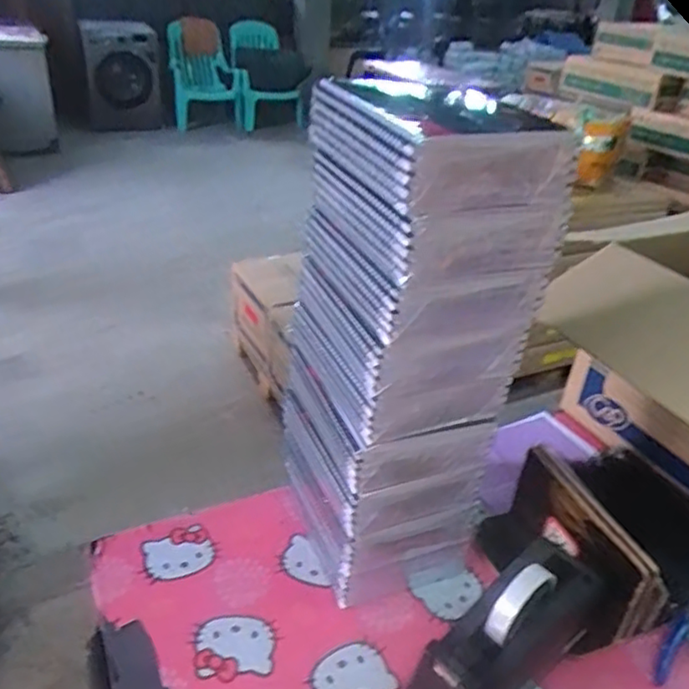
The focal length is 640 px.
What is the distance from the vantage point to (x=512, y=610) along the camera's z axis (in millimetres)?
600

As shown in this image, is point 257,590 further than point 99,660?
Yes

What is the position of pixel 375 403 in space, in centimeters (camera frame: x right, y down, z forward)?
(2.8, 5.3, 58.0)

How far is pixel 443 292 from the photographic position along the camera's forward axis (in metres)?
0.532

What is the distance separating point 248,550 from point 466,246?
18.37 inches

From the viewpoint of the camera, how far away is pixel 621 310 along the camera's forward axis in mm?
844

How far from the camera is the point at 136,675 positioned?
62.3 centimetres

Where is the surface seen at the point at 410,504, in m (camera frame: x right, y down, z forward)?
(0.068, 0.165, 0.662)

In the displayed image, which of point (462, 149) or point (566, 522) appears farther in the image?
point (566, 522)

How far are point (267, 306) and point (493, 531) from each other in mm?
1724

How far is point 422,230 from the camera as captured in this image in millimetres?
497

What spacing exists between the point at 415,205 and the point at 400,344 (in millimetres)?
124

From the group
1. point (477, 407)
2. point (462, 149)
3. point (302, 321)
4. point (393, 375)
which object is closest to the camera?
point (462, 149)

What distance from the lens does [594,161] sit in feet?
8.321

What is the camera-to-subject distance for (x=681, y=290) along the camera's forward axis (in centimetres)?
80.8

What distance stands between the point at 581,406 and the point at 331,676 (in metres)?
0.620

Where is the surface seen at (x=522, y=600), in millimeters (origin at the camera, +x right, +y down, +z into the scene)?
(166, 240, 601)

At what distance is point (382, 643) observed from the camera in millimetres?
689

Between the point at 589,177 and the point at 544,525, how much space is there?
2232 mm

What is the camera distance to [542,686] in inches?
25.24

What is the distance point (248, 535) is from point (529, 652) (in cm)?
35.0

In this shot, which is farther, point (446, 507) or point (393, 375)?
point (446, 507)

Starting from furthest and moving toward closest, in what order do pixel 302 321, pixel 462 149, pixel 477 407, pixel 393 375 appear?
pixel 302 321, pixel 477 407, pixel 393 375, pixel 462 149
